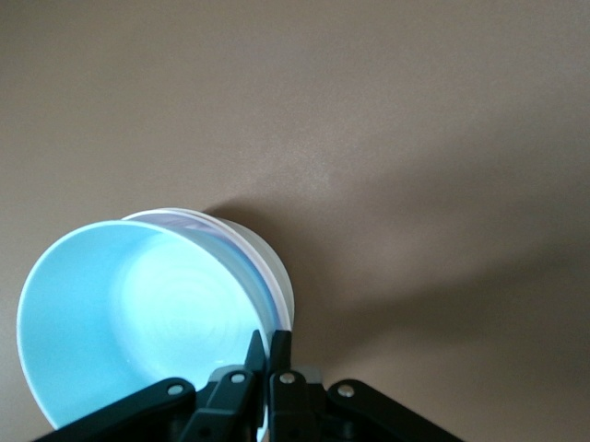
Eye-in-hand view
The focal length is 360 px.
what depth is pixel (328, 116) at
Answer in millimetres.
199 mm.
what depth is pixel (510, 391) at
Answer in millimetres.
189 mm.
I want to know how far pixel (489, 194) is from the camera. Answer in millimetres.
181 mm.
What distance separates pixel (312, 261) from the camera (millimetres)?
212 mm.
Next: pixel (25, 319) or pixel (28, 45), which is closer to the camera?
Pixel (25, 319).
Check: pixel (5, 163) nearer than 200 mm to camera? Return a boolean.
False
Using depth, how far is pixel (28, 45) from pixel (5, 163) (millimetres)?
89 mm.
